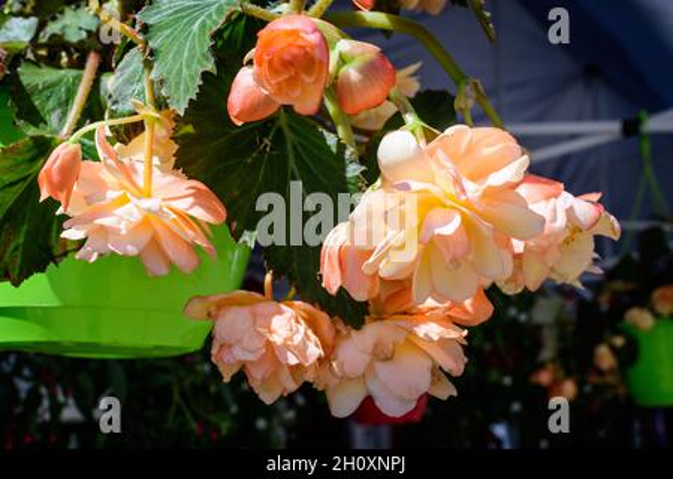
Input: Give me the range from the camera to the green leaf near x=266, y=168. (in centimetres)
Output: 80.1
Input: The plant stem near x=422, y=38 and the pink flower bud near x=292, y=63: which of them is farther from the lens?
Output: plant stem
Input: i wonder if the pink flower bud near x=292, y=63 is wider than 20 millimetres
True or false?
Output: true
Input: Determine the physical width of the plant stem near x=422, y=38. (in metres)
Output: 0.007
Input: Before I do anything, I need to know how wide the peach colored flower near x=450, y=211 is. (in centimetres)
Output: 8.1
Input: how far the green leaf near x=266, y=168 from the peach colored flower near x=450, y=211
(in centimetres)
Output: 13.6
